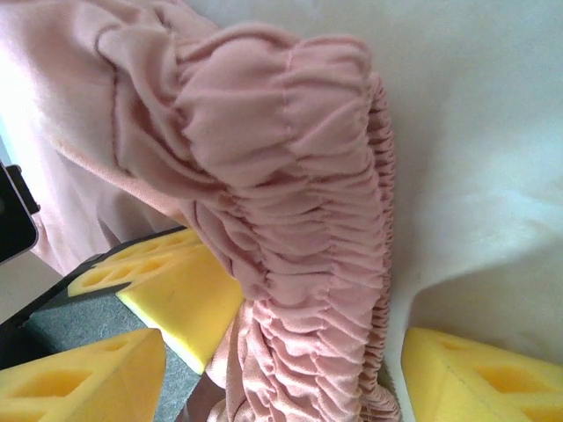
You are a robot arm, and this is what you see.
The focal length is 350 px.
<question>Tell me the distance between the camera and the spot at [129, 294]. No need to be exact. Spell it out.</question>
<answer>ninety-six millimetres</answer>
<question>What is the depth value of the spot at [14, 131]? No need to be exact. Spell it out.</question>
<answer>four hundred fifty-nine millimetres</answer>
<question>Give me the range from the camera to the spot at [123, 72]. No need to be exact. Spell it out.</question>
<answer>seventy millimetres</answer>
